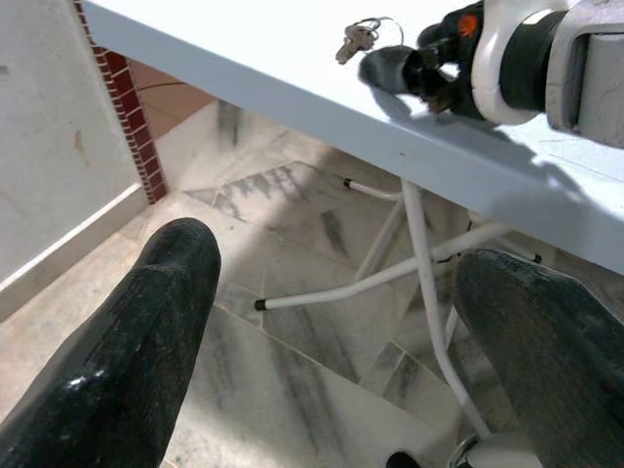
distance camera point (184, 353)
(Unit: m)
0.077 m
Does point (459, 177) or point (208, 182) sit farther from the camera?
point (208, 182)
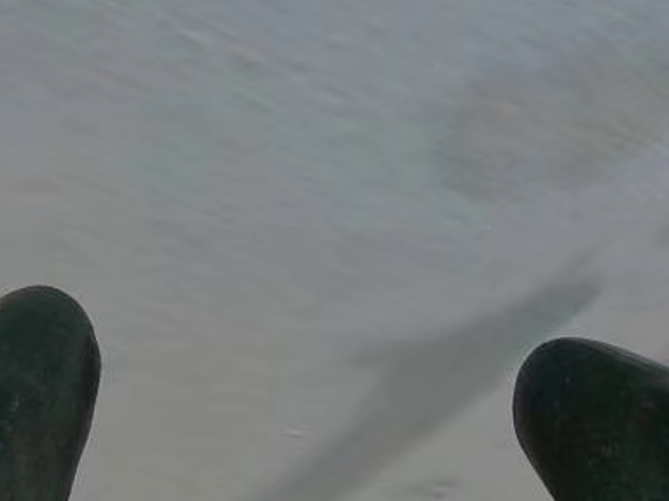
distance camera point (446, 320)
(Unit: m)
0.220 m
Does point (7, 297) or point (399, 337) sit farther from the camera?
point (399, 337)
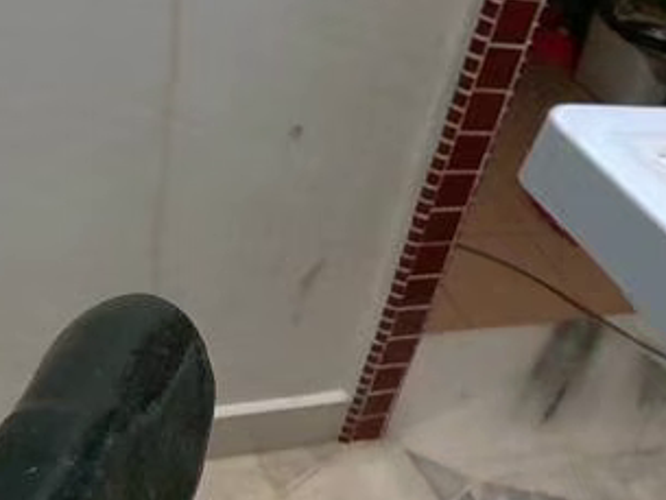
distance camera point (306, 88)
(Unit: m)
0.883 m
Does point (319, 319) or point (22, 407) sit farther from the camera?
point (319, 319)
